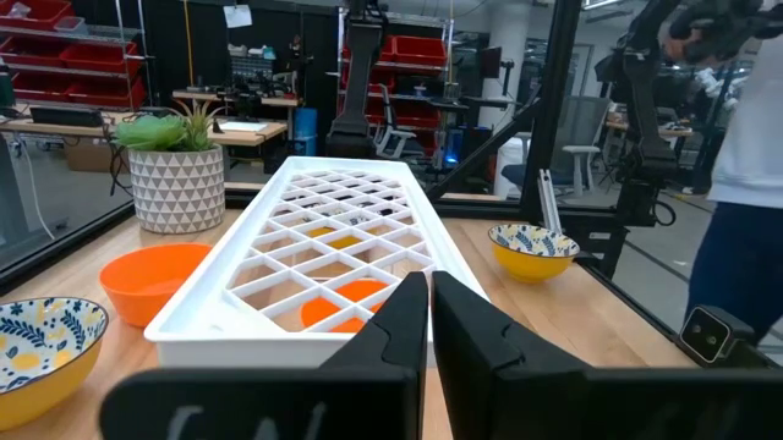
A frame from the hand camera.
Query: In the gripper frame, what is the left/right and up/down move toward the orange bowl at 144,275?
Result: Left by 28.7 centimetres, down by 14.6 centimetres
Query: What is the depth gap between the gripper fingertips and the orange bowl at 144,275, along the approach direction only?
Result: 29.0 centimetres
